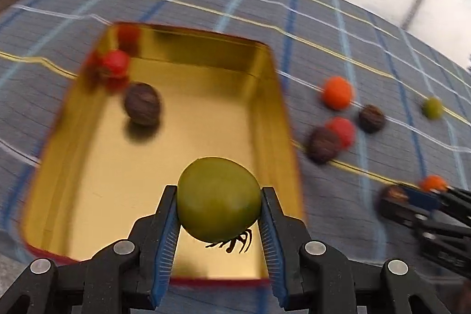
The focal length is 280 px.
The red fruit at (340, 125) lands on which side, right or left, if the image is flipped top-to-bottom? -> Right.
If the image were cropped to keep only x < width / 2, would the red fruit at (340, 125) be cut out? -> Yes.
